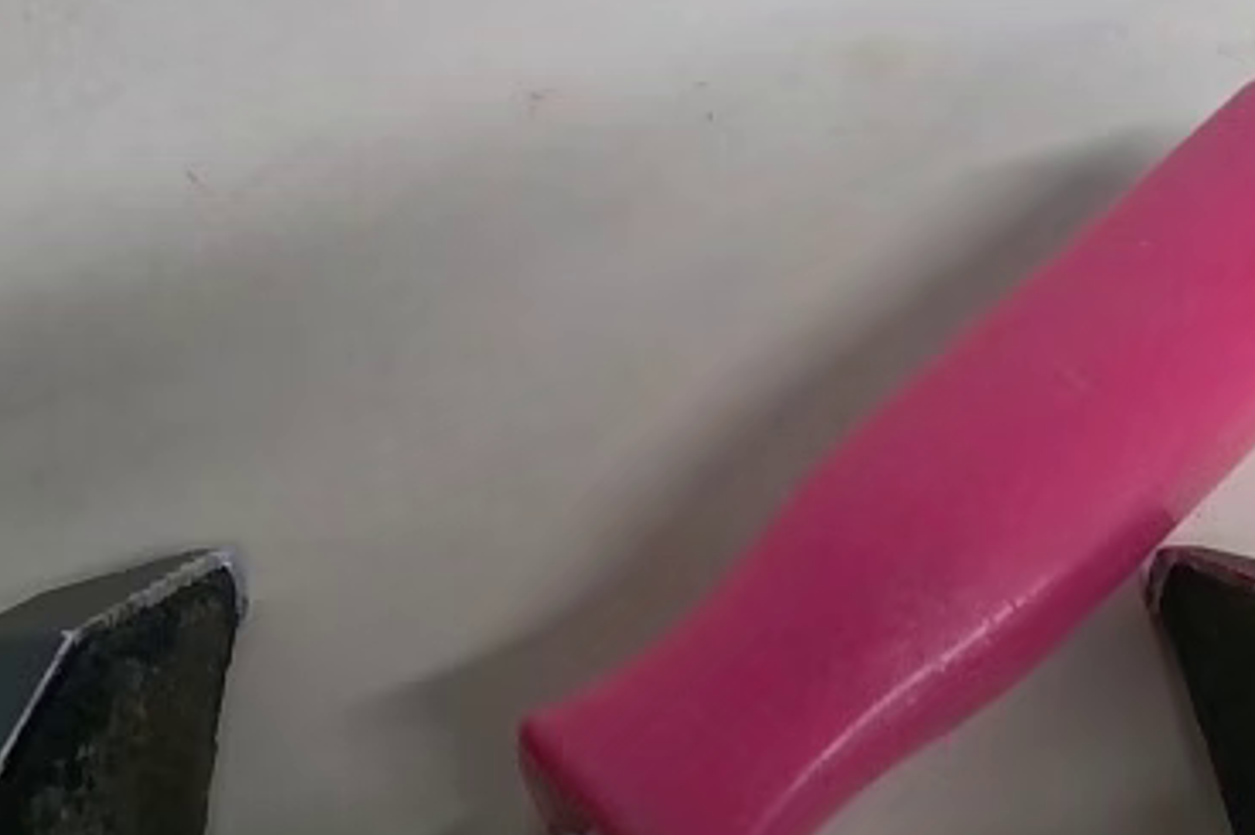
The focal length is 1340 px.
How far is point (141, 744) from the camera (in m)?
0.079
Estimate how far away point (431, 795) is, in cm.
9.5
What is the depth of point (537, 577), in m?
0.102
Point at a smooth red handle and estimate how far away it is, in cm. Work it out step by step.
Location: (1052, 448)
Edge pixels: (910, 386), (1104, 597)
Size in the image = √((1104 - 910)² + (597 - 386)²) = 287 px
Real size ≈ 2.0 cm
Distance from the camera = focal length · real size / size in the image = 1340 · 2.0 / 287 = 9.3 cm
